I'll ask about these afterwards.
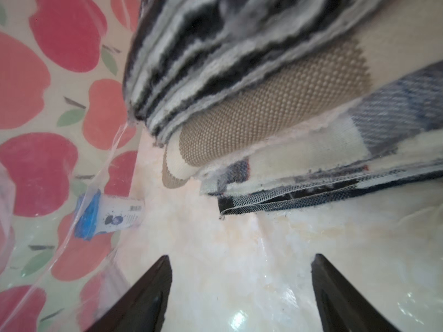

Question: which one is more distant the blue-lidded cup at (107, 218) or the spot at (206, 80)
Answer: blue-lidded cup at (107, 218)

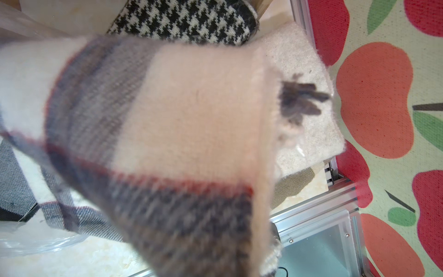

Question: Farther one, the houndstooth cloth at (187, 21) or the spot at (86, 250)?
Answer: spot at (86, 250)

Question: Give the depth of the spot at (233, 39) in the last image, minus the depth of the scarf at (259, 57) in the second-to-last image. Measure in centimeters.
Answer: 16.9

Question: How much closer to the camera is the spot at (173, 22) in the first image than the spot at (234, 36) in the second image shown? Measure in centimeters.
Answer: 16.1

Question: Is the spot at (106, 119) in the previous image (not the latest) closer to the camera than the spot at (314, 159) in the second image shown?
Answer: no

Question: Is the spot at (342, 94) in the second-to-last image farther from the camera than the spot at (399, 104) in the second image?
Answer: no

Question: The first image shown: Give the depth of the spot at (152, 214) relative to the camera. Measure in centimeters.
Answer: 42.8

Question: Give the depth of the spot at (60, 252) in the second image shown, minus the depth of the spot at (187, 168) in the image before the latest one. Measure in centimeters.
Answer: 18.5

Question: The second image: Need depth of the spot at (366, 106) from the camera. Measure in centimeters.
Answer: 28.2

